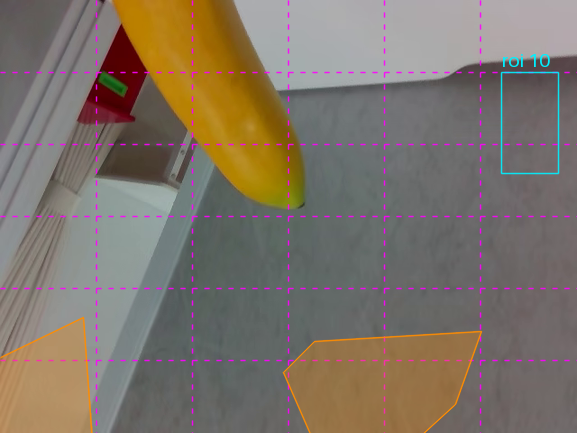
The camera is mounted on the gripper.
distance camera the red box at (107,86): In this image, the depth of the red box at (107,86) is roughly 1.531m.
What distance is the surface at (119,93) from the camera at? The surface at (119,93) lies at roughly 1.558m from the camera.
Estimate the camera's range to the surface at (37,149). The camera sees the surface at (37,149) at a depth of 1.387m.
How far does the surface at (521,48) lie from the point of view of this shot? Seen from the camera, the surface at (521,48) lies at a depth of 0.551m.
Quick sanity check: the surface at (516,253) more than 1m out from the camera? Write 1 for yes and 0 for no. 0
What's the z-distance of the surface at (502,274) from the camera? The z-distance from the camera to the surface at (502,274) is 0.525m.
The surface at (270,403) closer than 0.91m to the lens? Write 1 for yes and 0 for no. 1
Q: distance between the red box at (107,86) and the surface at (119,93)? The direct distance between the red box at (107,86) and the surface at (119,93) works out to 0.039m.
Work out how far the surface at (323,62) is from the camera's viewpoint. Measured from the camera, the surface at (323,62) is 0.704m away.
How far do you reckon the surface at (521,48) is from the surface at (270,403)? From the surface at (521,48) to the surface at (270,403) it is 0.456m.
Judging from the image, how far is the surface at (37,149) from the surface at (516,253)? In the real scene, the surface at (37,149) and the surface at (516,253) are separated by 1.229m, point to point.
